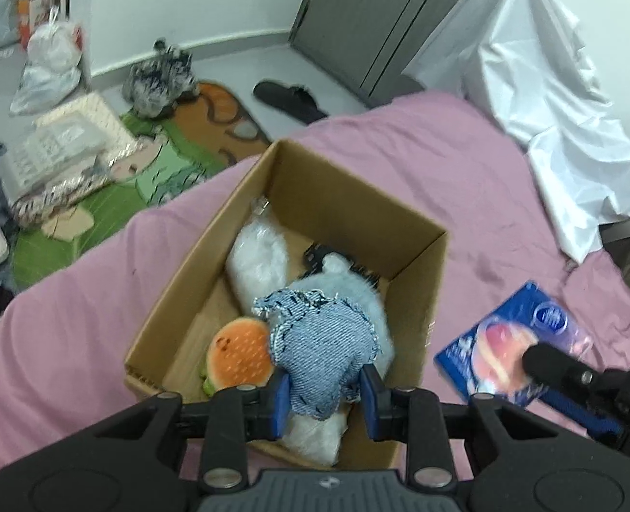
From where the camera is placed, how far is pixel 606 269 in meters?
0.499

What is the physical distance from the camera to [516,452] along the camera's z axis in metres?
0.058

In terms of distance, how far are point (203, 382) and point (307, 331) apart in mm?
136

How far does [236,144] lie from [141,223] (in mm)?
773

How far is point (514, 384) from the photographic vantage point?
140mm

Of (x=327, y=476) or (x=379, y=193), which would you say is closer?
(x=327, y=476)

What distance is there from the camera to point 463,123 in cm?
56.1

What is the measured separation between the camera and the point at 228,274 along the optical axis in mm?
263

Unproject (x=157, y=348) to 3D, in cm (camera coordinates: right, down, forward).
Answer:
(-9.1, 5.1, 18.7)

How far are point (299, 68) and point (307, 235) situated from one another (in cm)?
127.5

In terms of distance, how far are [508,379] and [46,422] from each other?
28.4 cm

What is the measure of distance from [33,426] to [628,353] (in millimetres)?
764

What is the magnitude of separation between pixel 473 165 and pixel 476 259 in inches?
7.64

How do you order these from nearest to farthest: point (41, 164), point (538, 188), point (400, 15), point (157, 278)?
point (157, 278) → point (538, 188) → point (41, 164) → point (400, 15)

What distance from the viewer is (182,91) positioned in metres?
0.969

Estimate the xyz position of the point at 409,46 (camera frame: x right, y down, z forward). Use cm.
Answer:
(32.5, -75.6, 109.4)

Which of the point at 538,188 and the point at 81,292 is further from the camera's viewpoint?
the point at 538,188

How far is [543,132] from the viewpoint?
593mm

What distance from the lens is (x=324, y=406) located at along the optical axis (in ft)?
0.425

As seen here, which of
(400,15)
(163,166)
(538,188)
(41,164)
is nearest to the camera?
(538,188)

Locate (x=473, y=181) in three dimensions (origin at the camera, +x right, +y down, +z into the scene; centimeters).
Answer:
(22.6, -11.0, 47.5)

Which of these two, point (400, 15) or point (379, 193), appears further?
point (400, 15)

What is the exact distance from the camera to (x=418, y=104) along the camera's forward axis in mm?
546
